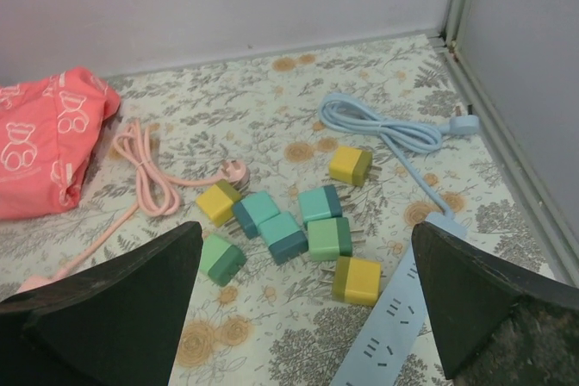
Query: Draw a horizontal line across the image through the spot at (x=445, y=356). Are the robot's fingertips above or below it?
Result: above
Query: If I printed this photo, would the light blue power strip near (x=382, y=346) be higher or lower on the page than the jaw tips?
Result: lower
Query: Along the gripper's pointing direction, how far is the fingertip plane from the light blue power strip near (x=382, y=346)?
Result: approx. 1.7 centimetres
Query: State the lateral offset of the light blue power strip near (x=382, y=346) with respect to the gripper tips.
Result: right by 6.5 centimetres
